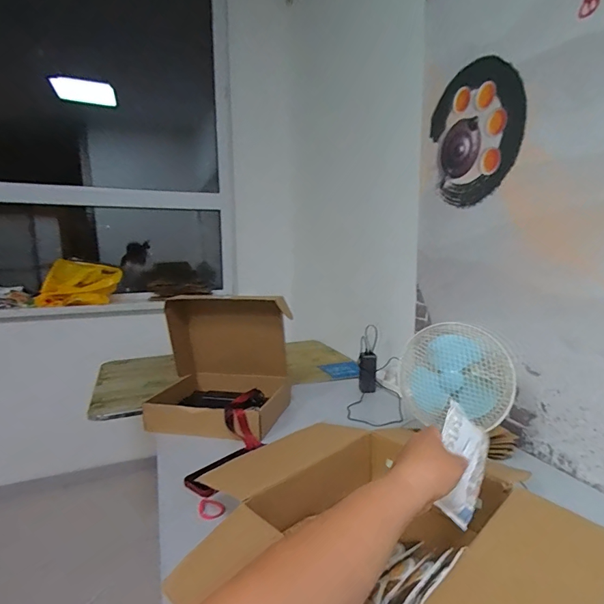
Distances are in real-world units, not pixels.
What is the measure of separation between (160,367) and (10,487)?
4.479ft

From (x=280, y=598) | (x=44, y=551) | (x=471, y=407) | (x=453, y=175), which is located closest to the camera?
(x=280, y=598)

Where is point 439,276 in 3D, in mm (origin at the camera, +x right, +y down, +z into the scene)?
(415, -76, 1177)

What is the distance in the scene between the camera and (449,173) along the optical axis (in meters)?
1.092

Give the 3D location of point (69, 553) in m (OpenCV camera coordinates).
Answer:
(-1.248, 1.352, 2.181)

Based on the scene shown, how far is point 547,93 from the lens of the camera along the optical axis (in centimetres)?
81.0

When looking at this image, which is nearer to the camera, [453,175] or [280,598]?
[280,598]

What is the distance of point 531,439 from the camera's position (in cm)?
88.8

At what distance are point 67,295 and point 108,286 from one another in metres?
0.197

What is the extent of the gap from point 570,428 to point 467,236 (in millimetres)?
527

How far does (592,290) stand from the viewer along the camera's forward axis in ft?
2.441

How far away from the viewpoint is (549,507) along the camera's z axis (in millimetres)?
518

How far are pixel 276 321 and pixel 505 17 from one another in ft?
3.100

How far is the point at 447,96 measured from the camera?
1.068 metres

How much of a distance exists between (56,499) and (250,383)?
173.6 cm

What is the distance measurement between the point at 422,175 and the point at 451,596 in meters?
1.070

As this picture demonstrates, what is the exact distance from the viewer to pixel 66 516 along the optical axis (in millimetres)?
2237

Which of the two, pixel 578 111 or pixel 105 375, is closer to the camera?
pixel 578 111

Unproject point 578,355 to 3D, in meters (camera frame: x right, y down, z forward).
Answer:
(0.569, 0.111, 0.787)

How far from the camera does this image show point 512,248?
0.914 metres

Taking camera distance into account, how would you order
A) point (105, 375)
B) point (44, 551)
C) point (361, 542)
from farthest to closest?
1. point (44, 551)
2. point (105, 375)
3. point (361, 542)

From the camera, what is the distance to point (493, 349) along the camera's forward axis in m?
0.709

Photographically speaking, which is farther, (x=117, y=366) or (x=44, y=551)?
(x=44, y=551)
